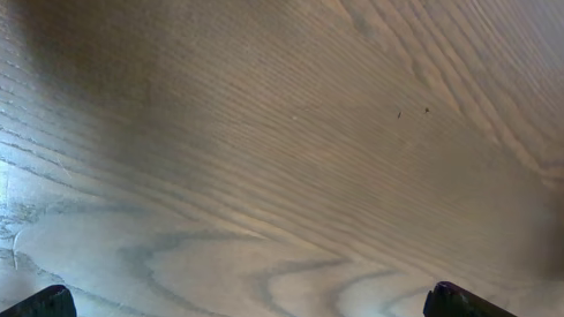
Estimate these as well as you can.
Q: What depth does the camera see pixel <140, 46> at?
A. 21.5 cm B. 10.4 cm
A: A. 21.5 cm
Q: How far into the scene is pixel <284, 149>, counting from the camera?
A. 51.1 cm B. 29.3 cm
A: B. 29.3 cm
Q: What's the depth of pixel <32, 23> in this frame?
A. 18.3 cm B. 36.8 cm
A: A. 18.3 cm
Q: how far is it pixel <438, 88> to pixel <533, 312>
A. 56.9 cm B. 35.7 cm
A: A. 56.9 cm
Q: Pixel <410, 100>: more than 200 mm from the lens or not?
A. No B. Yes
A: B. Yes
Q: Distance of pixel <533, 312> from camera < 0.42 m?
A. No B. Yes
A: A. No
